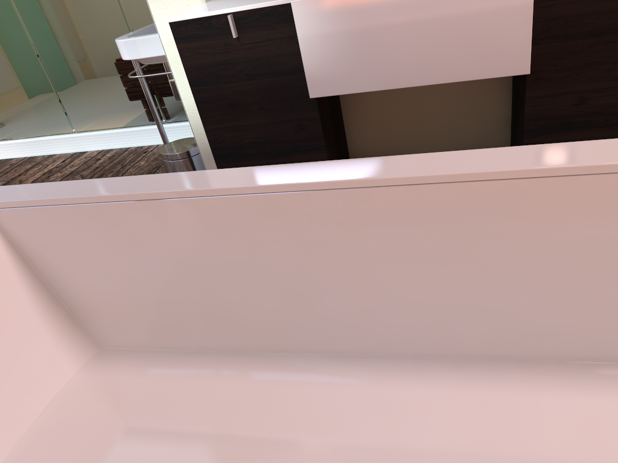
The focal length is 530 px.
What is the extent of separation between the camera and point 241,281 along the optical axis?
1.05m

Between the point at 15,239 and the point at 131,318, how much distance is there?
29 cm

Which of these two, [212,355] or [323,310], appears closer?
[323,310]

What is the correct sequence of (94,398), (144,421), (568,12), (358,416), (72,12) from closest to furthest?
(358,416)
(144,421)
(94,398)
(568,12)
(72,12)

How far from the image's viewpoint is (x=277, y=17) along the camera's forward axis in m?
1.59

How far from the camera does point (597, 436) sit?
32.3 inches

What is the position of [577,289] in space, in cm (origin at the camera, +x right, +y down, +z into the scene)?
(45, 6, 89)

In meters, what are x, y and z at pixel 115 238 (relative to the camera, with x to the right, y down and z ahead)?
(-0.38, -0.03, 1.05)

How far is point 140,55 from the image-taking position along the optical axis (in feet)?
7.53

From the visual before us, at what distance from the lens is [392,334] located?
40.3 inches

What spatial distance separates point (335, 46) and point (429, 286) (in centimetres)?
87

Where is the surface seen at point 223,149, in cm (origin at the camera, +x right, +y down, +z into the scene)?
(-30, -36, 188)

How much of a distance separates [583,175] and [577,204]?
0.16 ft

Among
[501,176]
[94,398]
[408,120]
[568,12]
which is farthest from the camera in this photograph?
[408,120]

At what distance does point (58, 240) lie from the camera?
1089mm

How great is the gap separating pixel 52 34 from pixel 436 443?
3403 mm

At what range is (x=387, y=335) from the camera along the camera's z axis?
1028 millimetres

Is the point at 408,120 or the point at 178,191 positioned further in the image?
the point at 408,120

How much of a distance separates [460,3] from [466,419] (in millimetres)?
1069

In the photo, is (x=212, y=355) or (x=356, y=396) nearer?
(x=356, y=396)

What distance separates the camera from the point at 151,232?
102 centimetres

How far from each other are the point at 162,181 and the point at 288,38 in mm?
826

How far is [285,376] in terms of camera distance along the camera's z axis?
1044 mm
